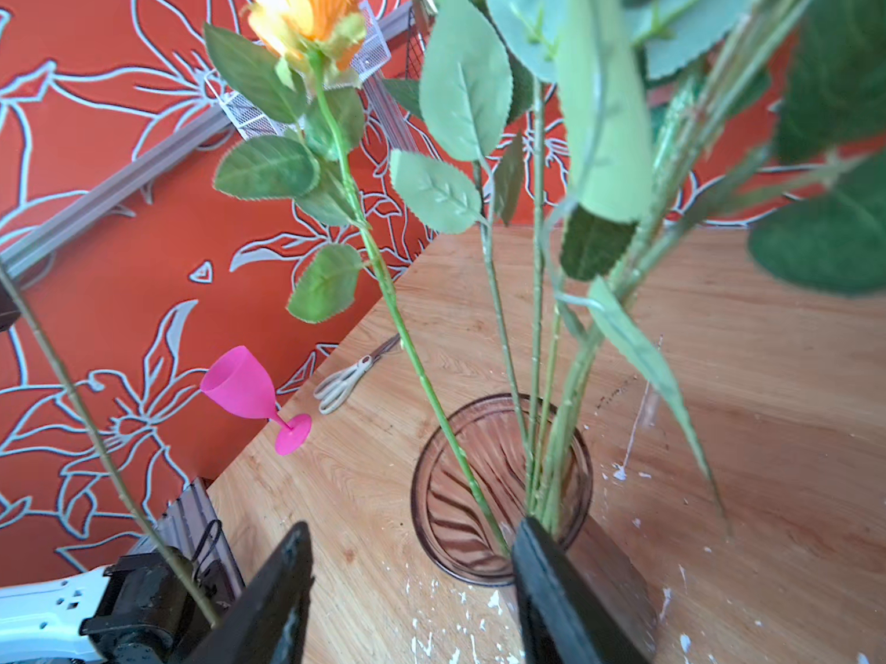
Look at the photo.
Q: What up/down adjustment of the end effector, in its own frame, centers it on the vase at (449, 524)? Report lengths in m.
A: Down by 0.107 meters.
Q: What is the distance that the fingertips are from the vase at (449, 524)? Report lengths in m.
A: 0.136 meters.
